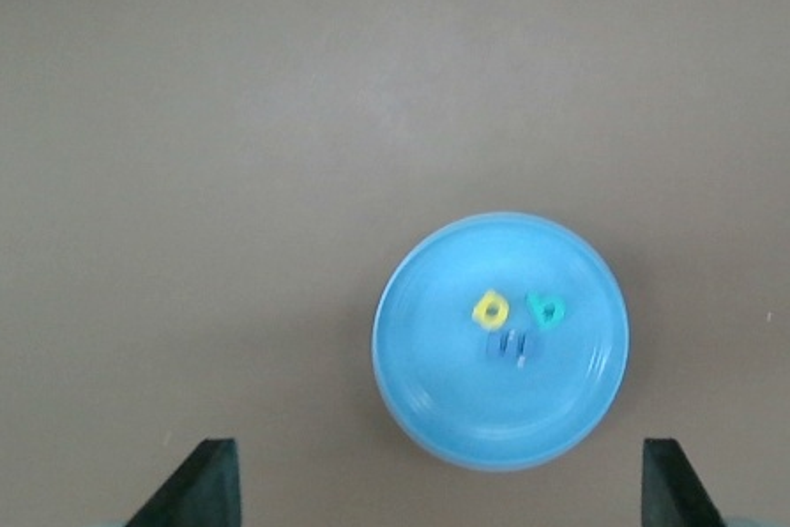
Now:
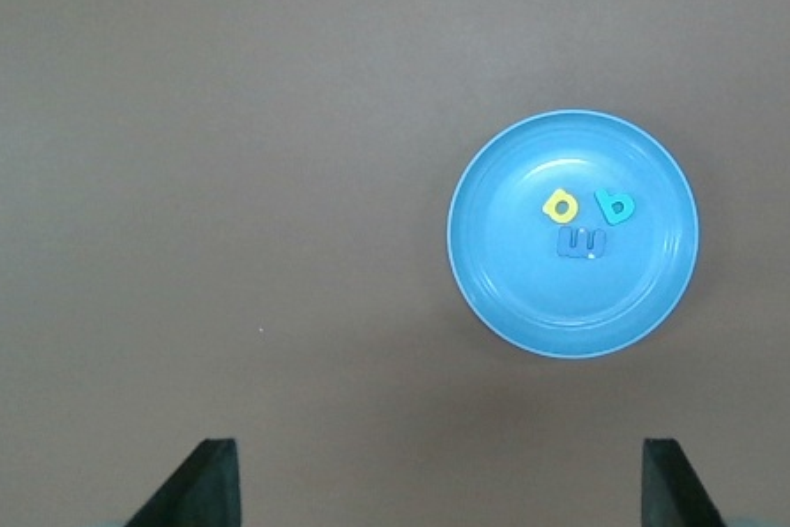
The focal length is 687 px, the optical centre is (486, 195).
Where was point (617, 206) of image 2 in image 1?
[548, 309]
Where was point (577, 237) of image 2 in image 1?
[506, 342]
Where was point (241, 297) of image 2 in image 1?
[144, 404]
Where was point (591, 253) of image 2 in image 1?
[519, 359]
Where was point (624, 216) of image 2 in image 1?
[555, 320]
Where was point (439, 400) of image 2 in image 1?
[359, 510]
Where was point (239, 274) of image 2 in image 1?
[143, 379]
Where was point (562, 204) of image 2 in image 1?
[493, 306]
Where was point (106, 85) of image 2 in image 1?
out of view
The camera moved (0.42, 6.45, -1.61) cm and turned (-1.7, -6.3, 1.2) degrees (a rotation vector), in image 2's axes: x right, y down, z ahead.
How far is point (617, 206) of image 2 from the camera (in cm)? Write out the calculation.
Same point in image 1: (548, 309)
Lens distortion: small
Corrected for the turn = (548, 309) rotated by (1.7, 6.3, -1.2) degrees = (627, 288)
Shift in y = 288 − 206 = 82 px
Pixels from centre = 288 − 195 = 93 px
Depth = (focal length × move down − pixels from centre × move ahead) / shift = (687 × 6.45 − 93 × (-1.61)) / 82 = (4431.15 − (-149.73)) / 82 = 4580.88 / 82 = 55.9 cm
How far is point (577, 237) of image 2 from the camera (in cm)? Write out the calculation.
Same point in image 1: (506, 342)
Lens distortion: small
Corrected for the turn = (506, 342) rotated by (1.7, 6.3, -1.2) degrees = (585, 321)
Shift in y = 321 − 237 = 84 px
Pixels from centre = 321 − 195 = 126 px
Depth = (focal length × move down − pixels from centre × move ahead) / shift = (687 × 6.45 − 126 × (-1.61)) / 84 = (4431.15 − (-202.86)) / 84 = 4634.01 / 84 = 55.2 cm
